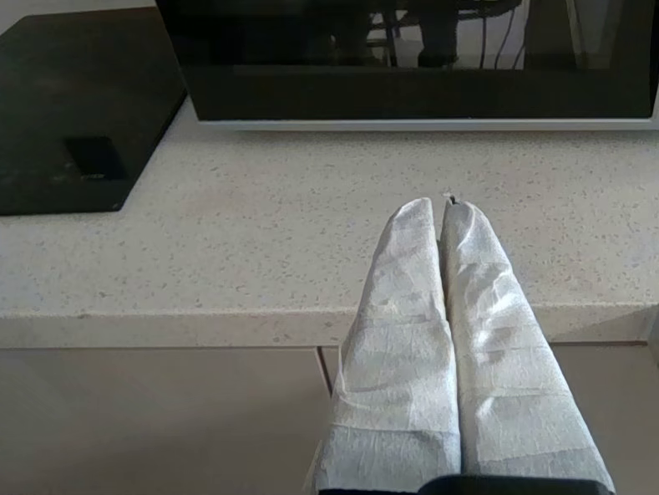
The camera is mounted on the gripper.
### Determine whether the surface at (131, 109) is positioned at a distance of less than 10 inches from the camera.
no

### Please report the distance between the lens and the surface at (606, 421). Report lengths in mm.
382 millimeters

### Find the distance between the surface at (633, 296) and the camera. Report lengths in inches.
13.0 inches

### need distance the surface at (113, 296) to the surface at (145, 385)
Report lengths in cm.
9.0 centimeters

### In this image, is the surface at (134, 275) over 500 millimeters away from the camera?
no

